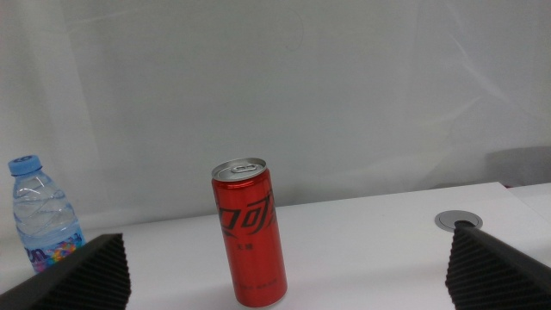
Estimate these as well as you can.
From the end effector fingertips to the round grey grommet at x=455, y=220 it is 17.6 in.
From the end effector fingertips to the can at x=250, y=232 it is 9.7 in.
